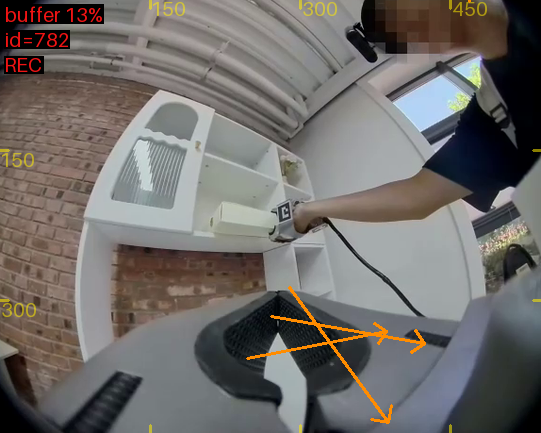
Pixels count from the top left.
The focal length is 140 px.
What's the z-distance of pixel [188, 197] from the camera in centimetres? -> Approx. 40.8 centimeters.
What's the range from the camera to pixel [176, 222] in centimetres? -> Approx. 36.3 centimeters.
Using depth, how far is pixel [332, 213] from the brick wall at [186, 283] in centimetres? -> Approx. 67.1 centimeters.
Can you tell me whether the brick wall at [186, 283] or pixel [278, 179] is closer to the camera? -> The brick wall at [186, 283].
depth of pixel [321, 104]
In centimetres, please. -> Approx. 130.6 centimeters.
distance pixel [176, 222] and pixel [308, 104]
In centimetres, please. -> Approx. 183.9 centimeters.
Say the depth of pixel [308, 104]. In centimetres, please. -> Approx. 139.4 centimeters.
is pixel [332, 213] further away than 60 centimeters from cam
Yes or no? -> No.
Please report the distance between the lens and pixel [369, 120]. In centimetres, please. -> Approx. 94.6 centimeters.
